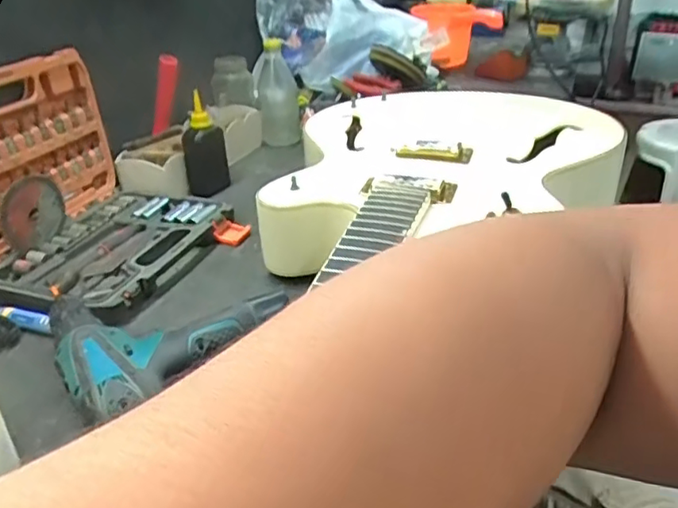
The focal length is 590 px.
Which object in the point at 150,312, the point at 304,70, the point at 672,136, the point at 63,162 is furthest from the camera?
the point at 672,136

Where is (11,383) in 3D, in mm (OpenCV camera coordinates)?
(-298, 118, 539)

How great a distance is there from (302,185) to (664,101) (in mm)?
2256

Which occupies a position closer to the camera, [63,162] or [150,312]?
[150,312]

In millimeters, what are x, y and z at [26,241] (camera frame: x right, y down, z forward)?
(-367, -14, 694)

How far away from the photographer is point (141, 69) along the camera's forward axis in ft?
3.303

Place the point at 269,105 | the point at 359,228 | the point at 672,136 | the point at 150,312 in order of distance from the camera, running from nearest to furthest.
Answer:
the point at 359,228, the point at 150,312, the point at 269,105, the point at 672,136

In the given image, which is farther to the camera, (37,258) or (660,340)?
(37,258)

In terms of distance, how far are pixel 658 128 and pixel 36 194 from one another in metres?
1.899

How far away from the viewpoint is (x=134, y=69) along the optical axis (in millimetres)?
1011

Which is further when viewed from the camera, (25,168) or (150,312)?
(25,168)

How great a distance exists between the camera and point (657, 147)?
1932 mm

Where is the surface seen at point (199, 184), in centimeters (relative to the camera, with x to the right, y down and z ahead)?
(-20.3, -10.1, 86.0)

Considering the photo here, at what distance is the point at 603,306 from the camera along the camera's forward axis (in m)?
0.209

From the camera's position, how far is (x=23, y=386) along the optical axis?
0.539m

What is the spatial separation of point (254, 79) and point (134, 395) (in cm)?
76.2

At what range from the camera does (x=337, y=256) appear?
48.2 cm

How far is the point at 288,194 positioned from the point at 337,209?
0.059 metres

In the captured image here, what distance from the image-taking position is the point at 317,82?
1236 mm

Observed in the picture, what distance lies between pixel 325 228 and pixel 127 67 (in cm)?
62.1

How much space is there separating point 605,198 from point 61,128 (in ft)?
2.242

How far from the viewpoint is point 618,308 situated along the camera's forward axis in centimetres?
20.8

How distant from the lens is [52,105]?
732mm
